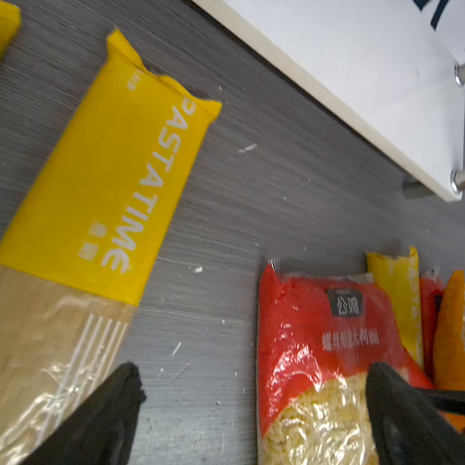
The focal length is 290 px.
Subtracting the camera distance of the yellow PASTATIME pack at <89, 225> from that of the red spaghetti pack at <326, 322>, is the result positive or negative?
positive
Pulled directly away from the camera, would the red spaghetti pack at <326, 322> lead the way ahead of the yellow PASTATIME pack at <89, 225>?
yes
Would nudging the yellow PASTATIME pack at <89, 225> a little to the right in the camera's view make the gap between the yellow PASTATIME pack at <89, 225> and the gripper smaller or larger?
smaller
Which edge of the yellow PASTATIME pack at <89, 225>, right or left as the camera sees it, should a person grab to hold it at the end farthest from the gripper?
left
